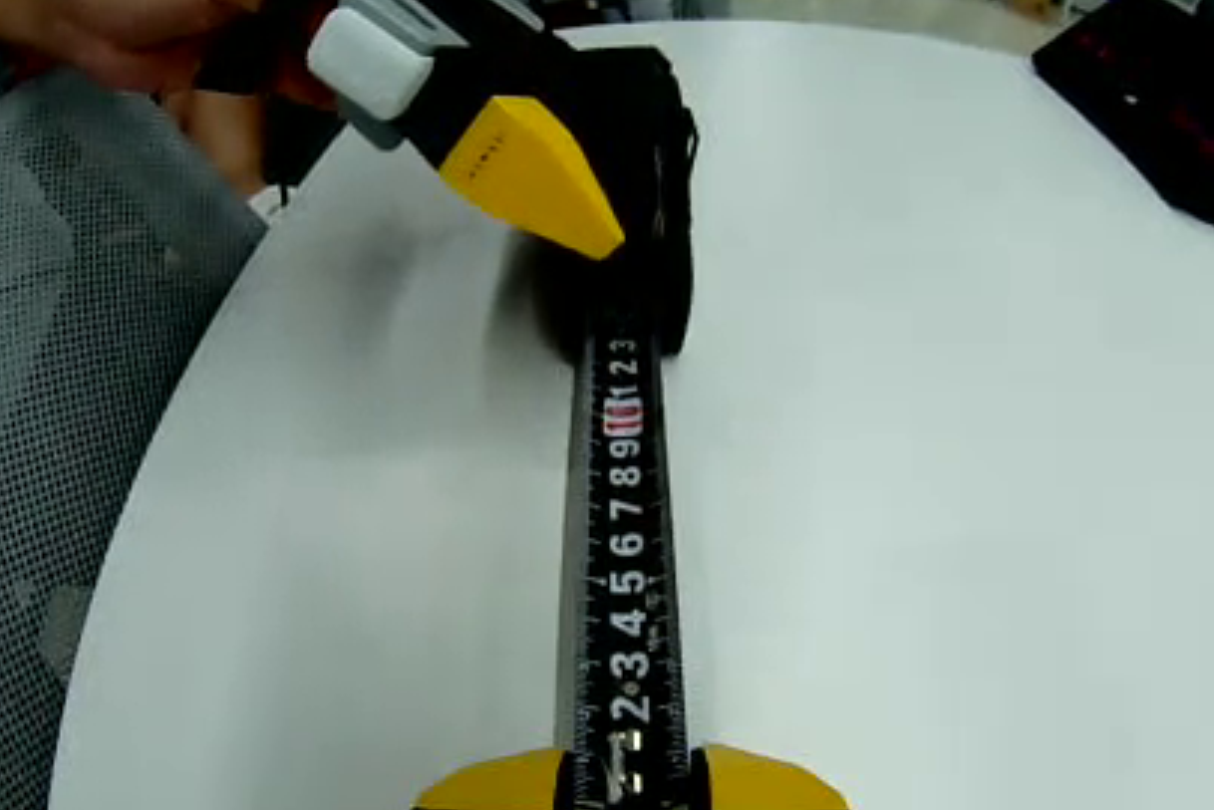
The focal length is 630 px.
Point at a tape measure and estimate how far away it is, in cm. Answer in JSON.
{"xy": [629, 674], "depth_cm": 11.8}
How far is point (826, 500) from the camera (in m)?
0.172
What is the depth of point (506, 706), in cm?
14.5
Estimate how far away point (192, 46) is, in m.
0.164
